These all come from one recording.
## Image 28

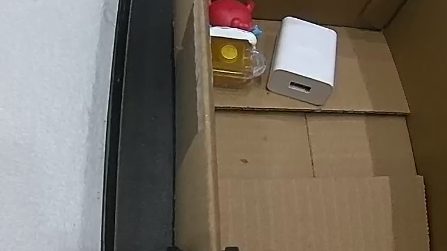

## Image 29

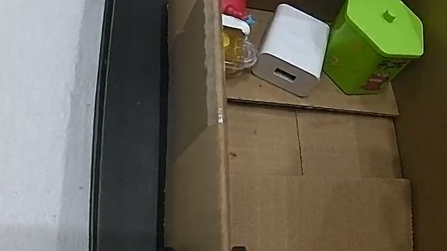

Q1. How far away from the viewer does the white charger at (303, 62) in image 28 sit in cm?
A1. 24.6

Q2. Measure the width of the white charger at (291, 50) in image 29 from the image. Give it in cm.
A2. 3.7

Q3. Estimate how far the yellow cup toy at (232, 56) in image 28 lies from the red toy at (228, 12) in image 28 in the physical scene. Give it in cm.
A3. 3.1

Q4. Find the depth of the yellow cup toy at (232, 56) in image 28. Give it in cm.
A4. 24.0

